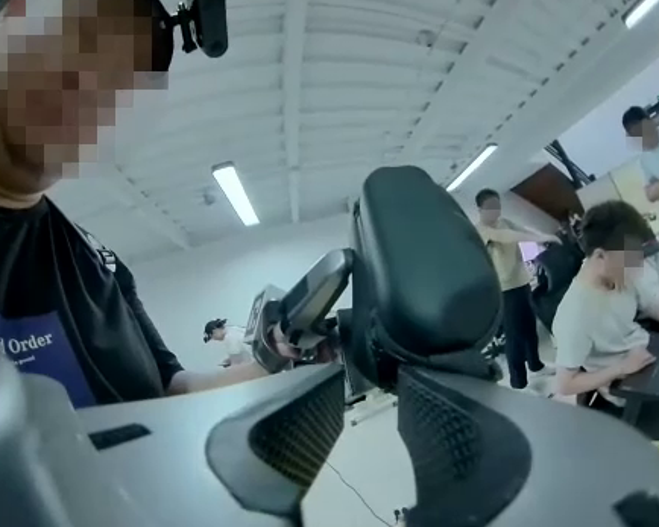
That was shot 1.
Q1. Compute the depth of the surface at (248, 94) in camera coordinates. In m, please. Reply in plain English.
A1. The depth is 1.61 metres.

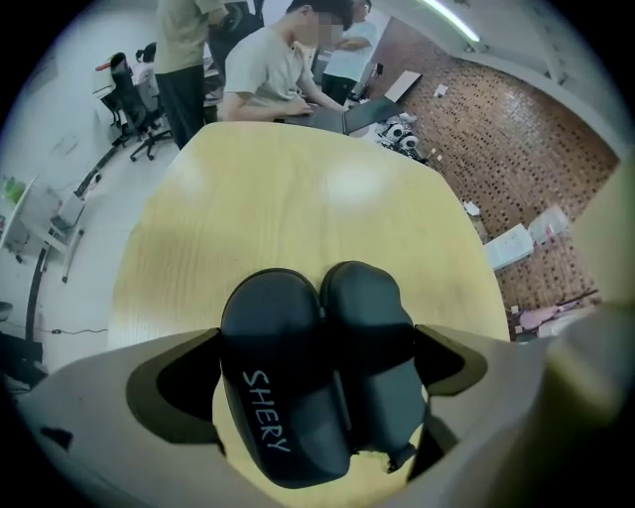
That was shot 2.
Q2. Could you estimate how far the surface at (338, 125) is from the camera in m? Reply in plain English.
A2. 0.53 metres.

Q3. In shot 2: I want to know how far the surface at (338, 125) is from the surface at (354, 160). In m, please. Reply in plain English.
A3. roughly 0.52 metres

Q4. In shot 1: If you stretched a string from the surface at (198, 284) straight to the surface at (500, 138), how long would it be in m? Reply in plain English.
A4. Approximately 5.25 metres.

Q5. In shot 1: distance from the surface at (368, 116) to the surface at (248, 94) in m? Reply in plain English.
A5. Roughly 1.21 metres in a straight line.

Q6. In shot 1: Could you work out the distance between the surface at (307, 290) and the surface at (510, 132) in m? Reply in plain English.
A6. Looks like 4.04 metres.

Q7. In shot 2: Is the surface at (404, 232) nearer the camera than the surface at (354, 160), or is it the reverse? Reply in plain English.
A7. That would be the surface at (404, 232).

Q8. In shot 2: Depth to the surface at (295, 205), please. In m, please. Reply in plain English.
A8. Estimated at 0.15 metres.

